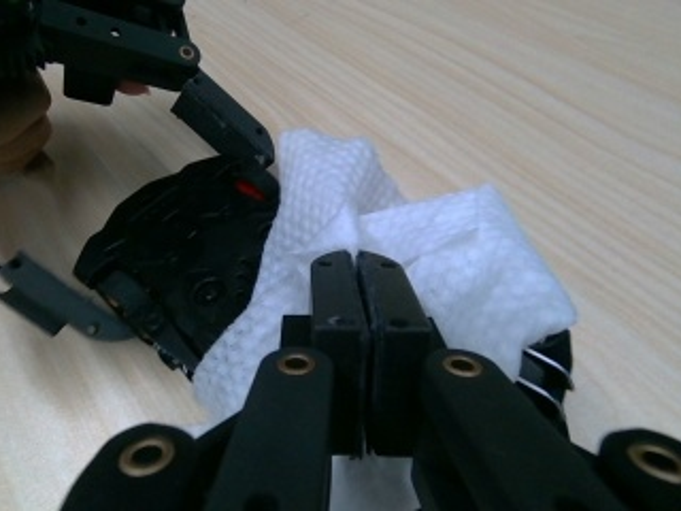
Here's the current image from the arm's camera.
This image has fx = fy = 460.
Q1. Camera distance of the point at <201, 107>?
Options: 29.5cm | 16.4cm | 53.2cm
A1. 16.4cm

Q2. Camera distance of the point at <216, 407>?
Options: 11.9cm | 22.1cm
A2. 11.9cm

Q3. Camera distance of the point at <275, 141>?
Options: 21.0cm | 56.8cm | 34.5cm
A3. 21.0cm

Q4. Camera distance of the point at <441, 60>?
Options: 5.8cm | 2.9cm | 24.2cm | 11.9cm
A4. 24.2cm

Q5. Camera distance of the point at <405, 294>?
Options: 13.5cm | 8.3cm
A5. 8.3cm

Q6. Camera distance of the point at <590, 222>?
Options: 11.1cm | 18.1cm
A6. 18.1cm

